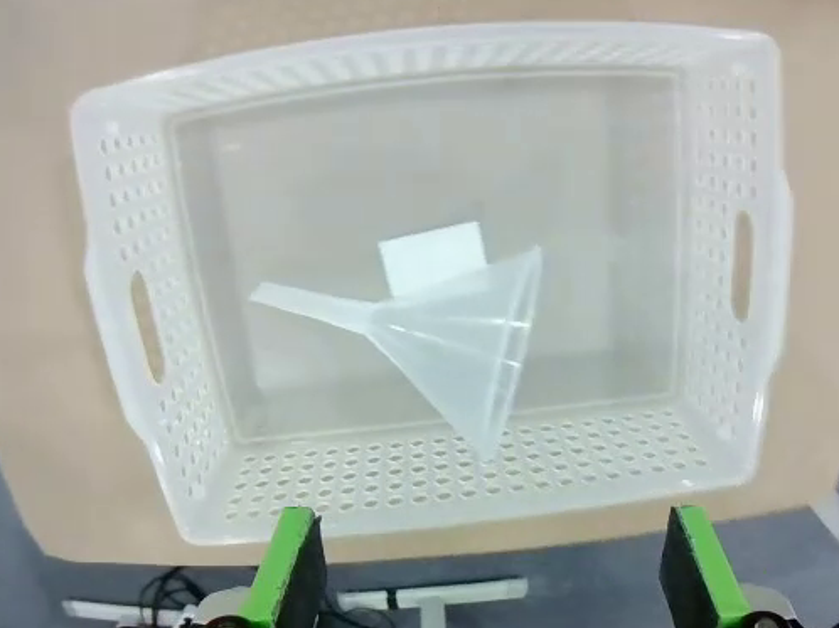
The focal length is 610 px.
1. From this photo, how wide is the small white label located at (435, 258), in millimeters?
27
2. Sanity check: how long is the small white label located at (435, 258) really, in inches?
2.0
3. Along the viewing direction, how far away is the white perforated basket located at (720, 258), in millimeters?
278
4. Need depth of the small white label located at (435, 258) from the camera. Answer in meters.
0.300
